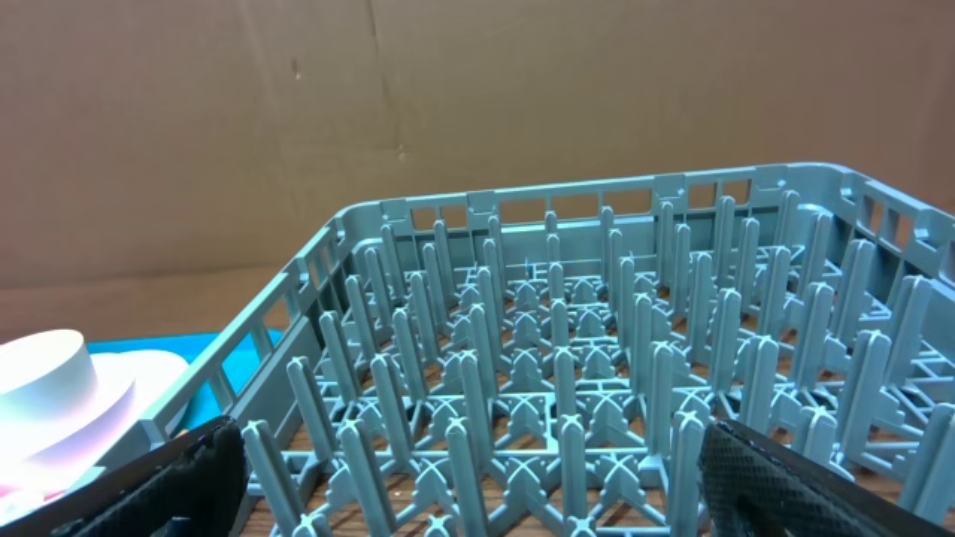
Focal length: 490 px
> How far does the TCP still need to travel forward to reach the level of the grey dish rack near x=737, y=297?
about 7.6 inches
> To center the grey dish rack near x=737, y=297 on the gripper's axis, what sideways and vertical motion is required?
right by 6.4 inches, then down by 2.8 inches
